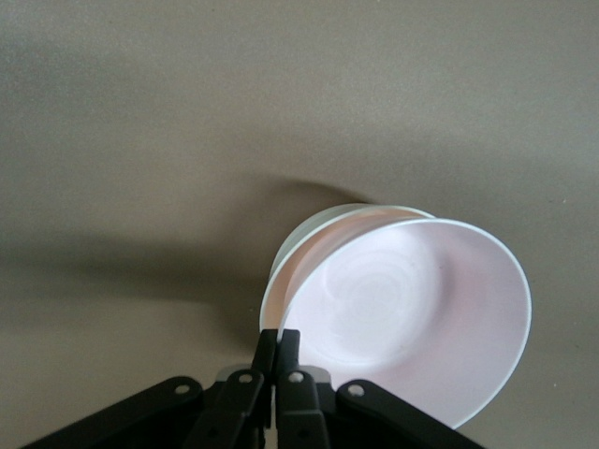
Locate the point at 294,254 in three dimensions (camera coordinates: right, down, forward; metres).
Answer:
(-0.004, 0.013, 0.184)

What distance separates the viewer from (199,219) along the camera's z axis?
19.2 centimetres

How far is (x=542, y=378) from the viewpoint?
0.287 m

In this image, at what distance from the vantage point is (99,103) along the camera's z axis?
0.543 feet

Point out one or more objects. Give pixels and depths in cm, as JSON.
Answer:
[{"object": "white bowl", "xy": [299, 246], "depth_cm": 18.1}]

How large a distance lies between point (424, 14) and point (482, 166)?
0.092m

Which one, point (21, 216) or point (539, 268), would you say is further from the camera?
point (539, 268)

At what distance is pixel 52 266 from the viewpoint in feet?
0.602

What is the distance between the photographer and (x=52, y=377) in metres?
0.202

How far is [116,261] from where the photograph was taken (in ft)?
0.621

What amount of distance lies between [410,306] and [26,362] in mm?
210

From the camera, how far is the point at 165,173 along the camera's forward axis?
181mm

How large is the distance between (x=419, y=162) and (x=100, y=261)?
0.182m

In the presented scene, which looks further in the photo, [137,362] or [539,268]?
[539,268]

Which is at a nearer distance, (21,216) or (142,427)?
(142,427)

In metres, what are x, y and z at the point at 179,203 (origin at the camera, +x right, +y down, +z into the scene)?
(-0.064, -0.013, 0.187)

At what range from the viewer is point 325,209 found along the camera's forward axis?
0.669 feet

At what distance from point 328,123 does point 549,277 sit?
0.197 meters
